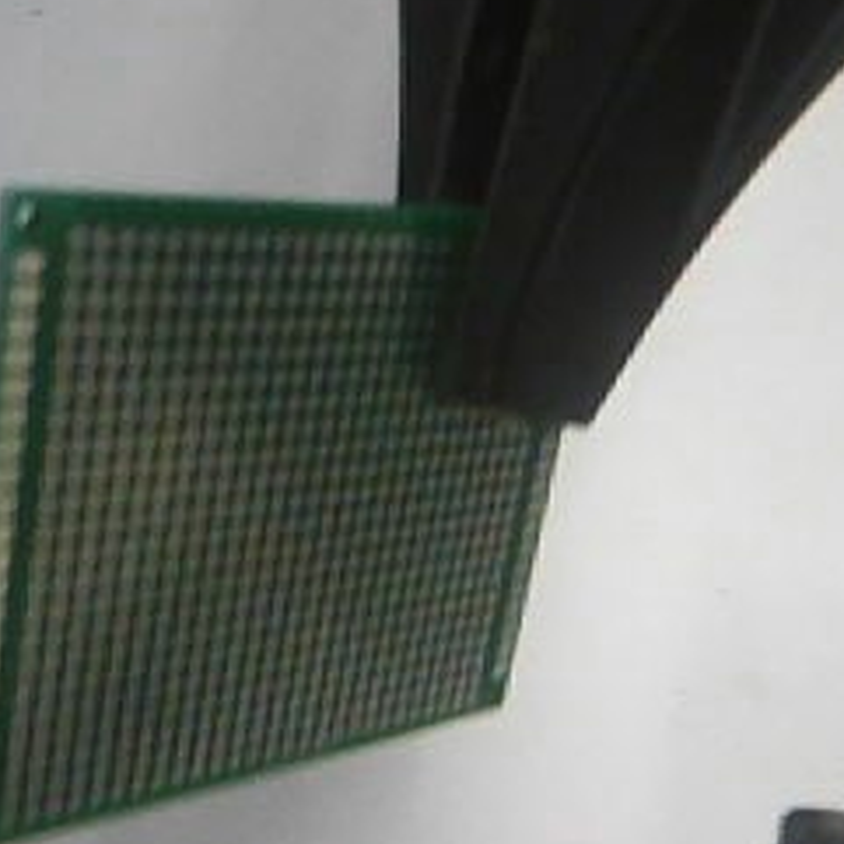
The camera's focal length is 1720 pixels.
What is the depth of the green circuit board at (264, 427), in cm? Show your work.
True size ≈ 5.5 cm
Edge pixels: (233, 780), (285, 205)
Size in pixels = sqrt((285 - 233)^2 + (780 - 205)^2) = 577 px
Depth = focal length * true size / size in pixels = 1720 * 5.5 / 577 = 16.4 cm
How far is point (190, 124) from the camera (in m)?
0.417
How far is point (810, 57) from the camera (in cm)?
16.8
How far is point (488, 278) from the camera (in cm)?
16.3
